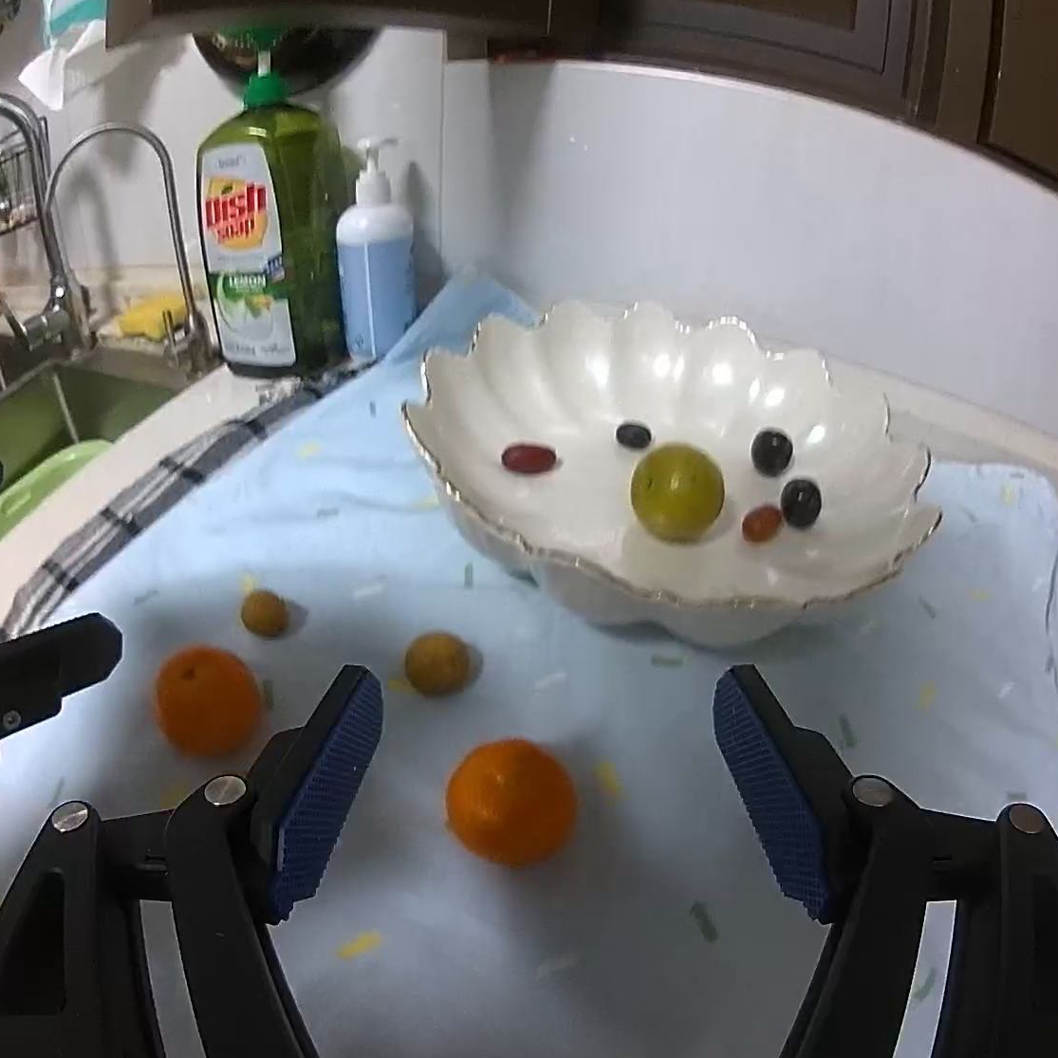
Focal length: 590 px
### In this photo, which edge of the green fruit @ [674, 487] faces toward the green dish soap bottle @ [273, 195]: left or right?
left

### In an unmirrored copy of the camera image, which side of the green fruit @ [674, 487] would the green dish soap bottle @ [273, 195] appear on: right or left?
left

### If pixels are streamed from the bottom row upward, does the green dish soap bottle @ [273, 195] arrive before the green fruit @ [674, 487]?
no

